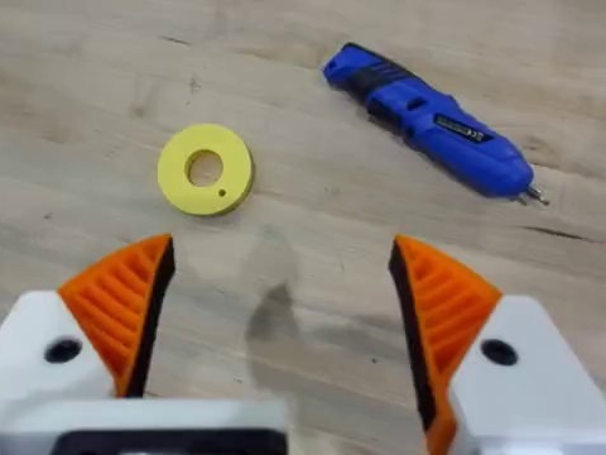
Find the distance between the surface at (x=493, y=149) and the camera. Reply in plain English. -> About 396 mm.
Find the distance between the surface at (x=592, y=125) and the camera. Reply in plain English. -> About 446 mm.
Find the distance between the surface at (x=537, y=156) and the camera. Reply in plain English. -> About 441 mm.
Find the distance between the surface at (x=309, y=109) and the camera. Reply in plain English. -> About 452 mm.
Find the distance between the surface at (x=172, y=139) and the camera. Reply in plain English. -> About 431 mm.
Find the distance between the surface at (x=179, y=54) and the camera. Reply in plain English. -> About 464 mm.
